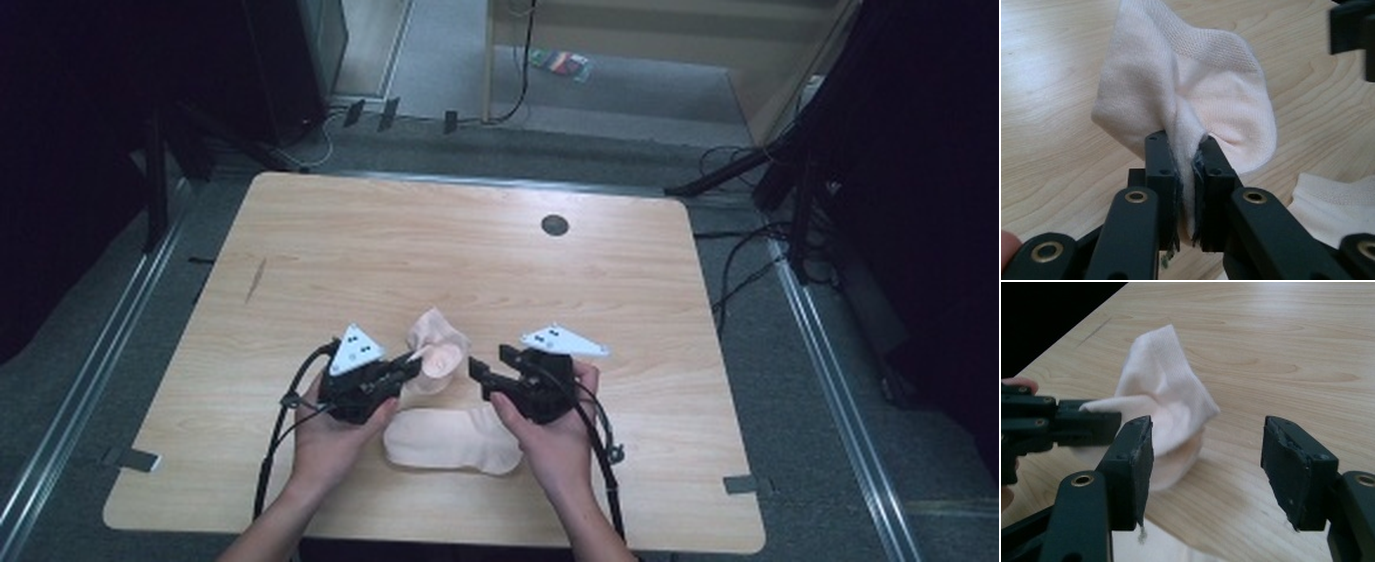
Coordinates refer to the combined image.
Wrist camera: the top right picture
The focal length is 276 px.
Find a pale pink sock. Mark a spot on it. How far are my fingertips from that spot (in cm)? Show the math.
Where the fingertips would meet: at (1174, 169), depth ≈ 11.4 cm
Pale pink sock: at (1199, 94), depth ≈ 11.4 cm
Forward = object depth - fingertip depth = 11.4 - 11.4 = 0.0 cm
Right of the fingertips ≈ 1.1 cm
Down from the fingertips ≈ -3.1 cm
Straight-line distance = sqrt(forward^2 + right^2 + down^2) = sqrt(0.0^2 + 1.1^2 + (-3.1)^2) = 3.3 cm
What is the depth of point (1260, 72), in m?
0.115
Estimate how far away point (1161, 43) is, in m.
0.098
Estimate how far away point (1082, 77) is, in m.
0.227
